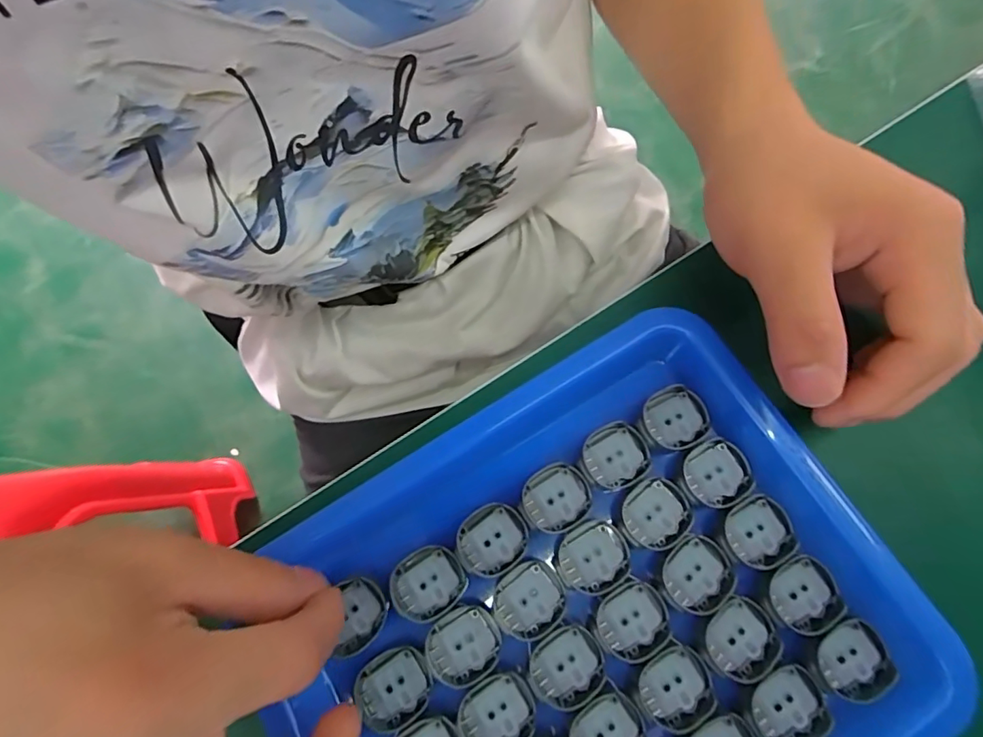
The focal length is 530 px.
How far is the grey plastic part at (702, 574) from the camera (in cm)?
20.3
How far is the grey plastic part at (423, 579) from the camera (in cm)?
20.8
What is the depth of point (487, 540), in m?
0.209
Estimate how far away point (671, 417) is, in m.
0.216
